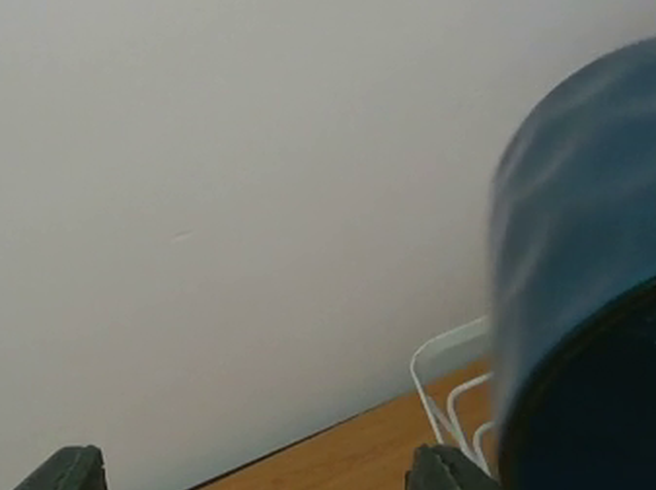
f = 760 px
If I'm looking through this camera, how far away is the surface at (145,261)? 516 mm
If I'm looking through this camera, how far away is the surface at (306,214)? 521 mm
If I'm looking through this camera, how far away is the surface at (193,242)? 516 mm
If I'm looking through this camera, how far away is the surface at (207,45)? 456 mm
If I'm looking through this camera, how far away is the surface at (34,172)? 473 mm
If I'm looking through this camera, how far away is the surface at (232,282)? 536 mm
